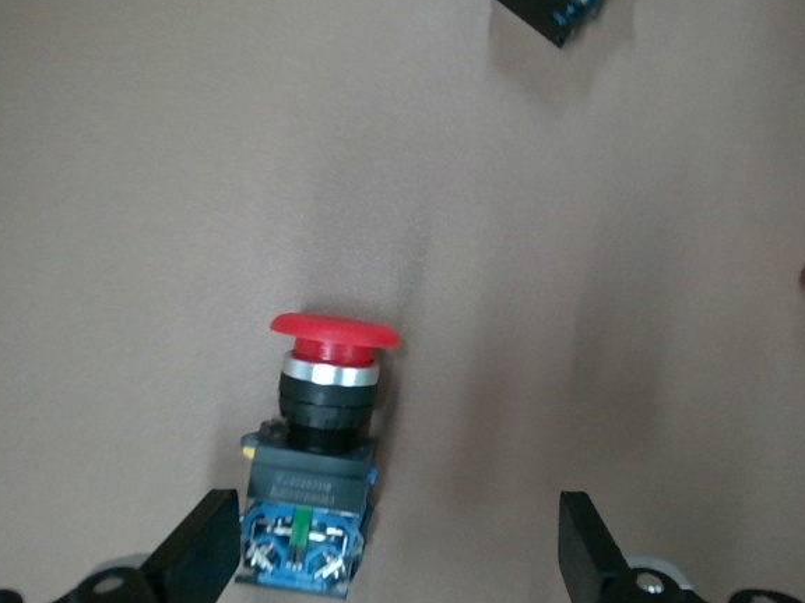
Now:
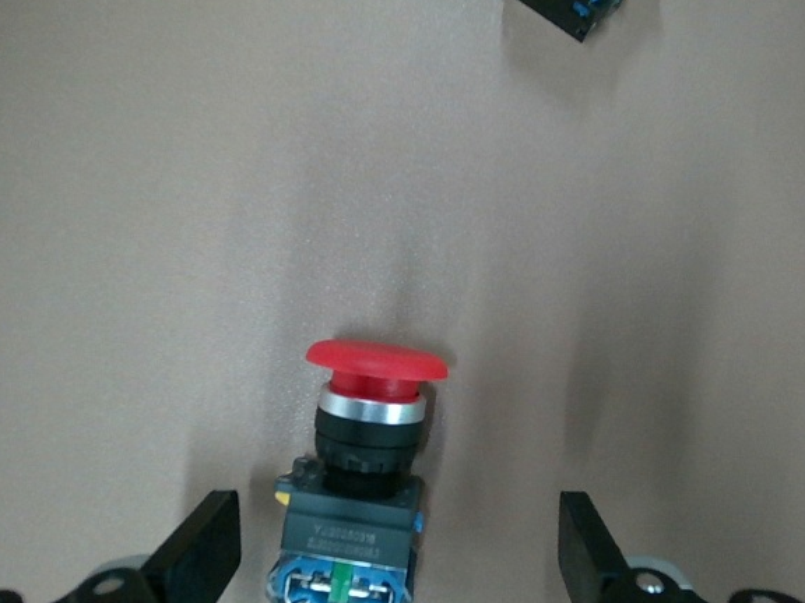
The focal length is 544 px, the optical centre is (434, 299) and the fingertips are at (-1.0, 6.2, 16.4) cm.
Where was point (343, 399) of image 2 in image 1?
[302, 364]
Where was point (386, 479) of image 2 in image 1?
[342, 436]
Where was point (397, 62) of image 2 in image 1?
[391, 57]
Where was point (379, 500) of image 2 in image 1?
[336, 454]
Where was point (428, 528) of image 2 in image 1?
[385, 484]
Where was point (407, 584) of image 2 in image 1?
[361, 528]
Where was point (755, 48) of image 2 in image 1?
[718, 62]
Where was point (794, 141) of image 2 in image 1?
[747, 150]
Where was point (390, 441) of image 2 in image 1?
[345, 401]
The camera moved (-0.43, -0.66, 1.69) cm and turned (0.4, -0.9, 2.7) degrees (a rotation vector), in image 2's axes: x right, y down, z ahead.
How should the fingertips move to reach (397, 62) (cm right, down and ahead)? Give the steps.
In image 1: (391, 57)
Lens distortion: small
Corrected for the turn = (391, 57) rotated by (-0.4, 0.9, -2.7) degrees = (388, 64)
Shift in x = 388 - 397 = -9 px, too small to triangulate
Depth by eye ≈ 18.0 cm
Right of the camera = (x - centre x) · depth / focal length = (397 - 434) · 18.0 / 544 = -1.2 cm
Down from the camera = (y - centre y) · depth / focal length = (62 - 299) · 18.0 / 544 = -7.8 cm
Offset = (right, down, depth) - fingertips = (-1.2, -7.8, 18.0) - (-1.0, 6.2, 16.4) = (-0.2, -14.0, 1.6) cm
Would the fingertips close on that exact spot? no
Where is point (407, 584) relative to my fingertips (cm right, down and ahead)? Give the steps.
In image 1: (361, 528)
Lens distortion: small
Corrected for the turn = (361, 528) rotated by (-0.4, 0.9, -2.7) degrees = (380, 535)
Shift in y = 535 - 584 = -49 px
Pixels from centre = 535 - 299 = 236 px
Depth = (focal length · move down - pixels from centre · move ahead) / shift = (544 · (-0.66) - 236 · 1.69) / (-49) = (-359.04 - 398.84) / (-49) = -757.88 / (-49) = 15.5 cm
Right of the camera = (x - centre x) · depth / focal length = (407 - 434) · 15.5 / 544 = -0.8 cm
Down from the camera = (y - centre y) · depth / focal length = (584 - 299) · 15.5 / 544 = 8.1 cm
Offset = (right, down, depth) - fingertips = (-0.8, 8.1, 15.5) - (-1.0, 6.2, 16.4) = (0.2, 1.9, -0.9) cm
Would the fingertips close on that exact spot? no
